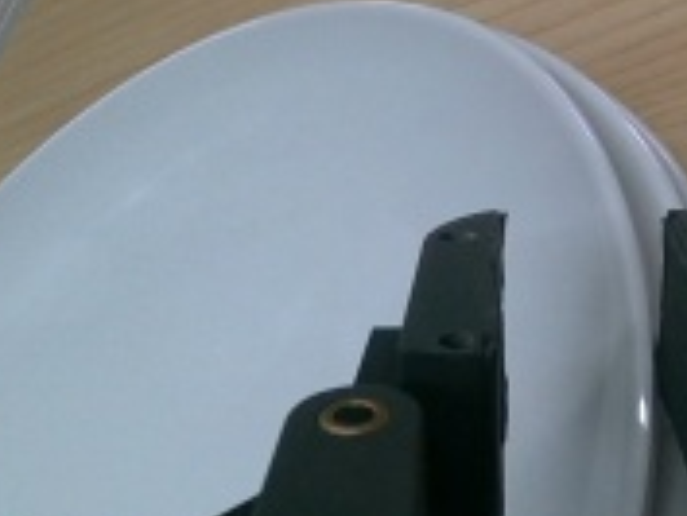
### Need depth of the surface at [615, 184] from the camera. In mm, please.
116 mm or so.

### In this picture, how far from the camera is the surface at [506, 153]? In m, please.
It's about 0.15 m away.

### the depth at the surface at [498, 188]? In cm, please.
It's 15 cm away.

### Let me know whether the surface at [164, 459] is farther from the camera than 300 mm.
No.

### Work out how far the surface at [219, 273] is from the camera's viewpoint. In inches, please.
Estimated at 8 in.

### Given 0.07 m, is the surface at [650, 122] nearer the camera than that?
No.

